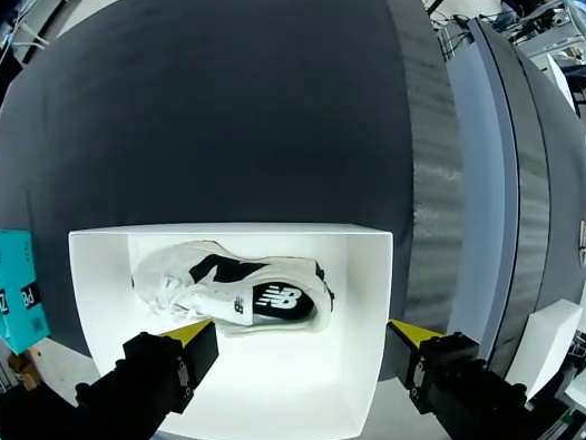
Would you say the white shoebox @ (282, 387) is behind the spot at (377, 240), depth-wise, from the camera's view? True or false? true
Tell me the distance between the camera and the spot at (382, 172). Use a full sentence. By my estimate, the spot at (382, 172) is 355 mm from the camera.
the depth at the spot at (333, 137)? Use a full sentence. The estimated depth of the spot at (333, 137) from the camera is 348 mm.
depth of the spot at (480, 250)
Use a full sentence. The spot at (480, 250) lies at roughly 406 mm from the camera.
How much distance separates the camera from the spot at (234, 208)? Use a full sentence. In this image, the depth of the spot at (234, 208) is roughly 342 mm.
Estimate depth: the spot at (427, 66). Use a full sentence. The depth of the spot at (427, 66) is 357 mm.
